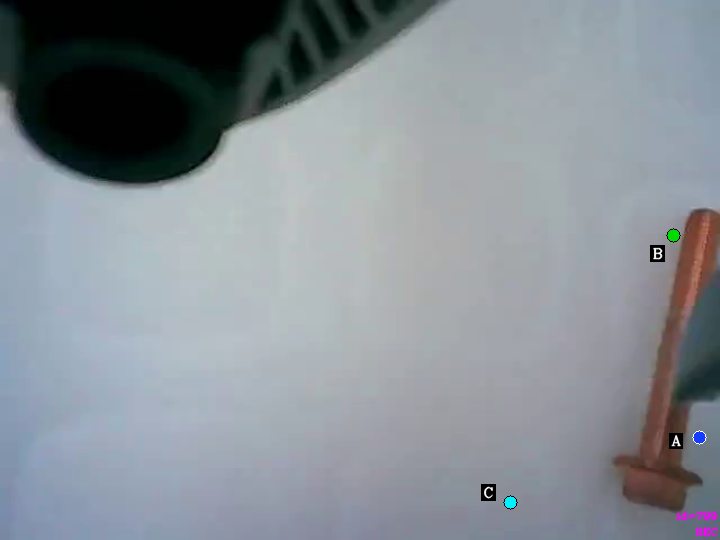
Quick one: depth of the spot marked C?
Roughly 27.0 centimetres.
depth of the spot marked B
Roughly 25.3 centimetres.
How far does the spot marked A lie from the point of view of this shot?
Roughly 25.6 centimetres.
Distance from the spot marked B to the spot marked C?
Roughly 15.9 centimetres.
